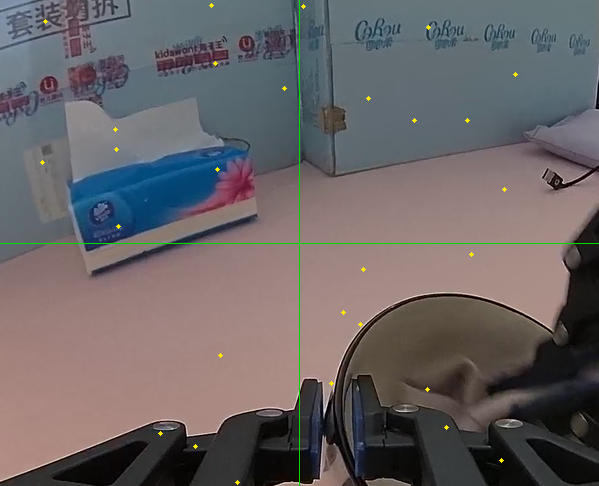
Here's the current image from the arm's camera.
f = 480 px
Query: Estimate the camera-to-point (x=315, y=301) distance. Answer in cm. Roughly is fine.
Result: About 31 cm.
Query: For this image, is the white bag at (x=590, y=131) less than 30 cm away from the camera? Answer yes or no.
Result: No.
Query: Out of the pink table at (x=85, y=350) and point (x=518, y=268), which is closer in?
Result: The pink table at (x=85, y=350).
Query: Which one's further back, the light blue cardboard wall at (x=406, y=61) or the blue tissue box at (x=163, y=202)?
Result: The light blue cardboard wall.
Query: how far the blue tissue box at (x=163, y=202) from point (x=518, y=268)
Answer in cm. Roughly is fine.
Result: About 28 cm.
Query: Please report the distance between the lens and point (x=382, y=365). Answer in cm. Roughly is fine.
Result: About 17 cm.
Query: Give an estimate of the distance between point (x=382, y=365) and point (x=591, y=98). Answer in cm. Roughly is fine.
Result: About 69 cm.
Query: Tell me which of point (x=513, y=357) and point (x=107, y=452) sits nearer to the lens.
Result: Point (x=107, y=452).
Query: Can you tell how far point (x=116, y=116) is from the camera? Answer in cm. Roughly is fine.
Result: About 43 cm.
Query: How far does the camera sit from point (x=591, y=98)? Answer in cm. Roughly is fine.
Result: About 63 cm.
